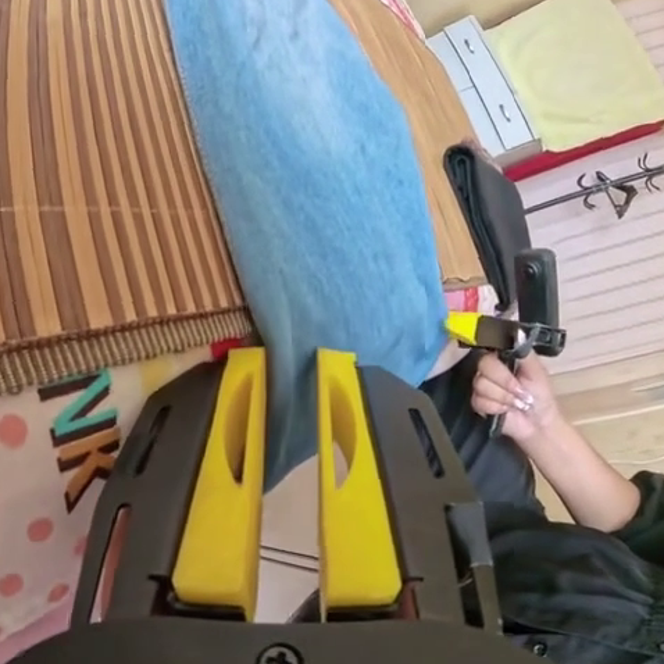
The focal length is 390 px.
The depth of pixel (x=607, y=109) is eighty-one inches.
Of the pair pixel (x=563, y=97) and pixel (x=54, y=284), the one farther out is pixel (x=563, y=97).
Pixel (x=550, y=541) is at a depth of eighteen inches.
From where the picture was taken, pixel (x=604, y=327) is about one hundred five inches away.
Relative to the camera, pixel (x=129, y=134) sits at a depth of six inches.
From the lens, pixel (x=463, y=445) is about twenty-six inches away.
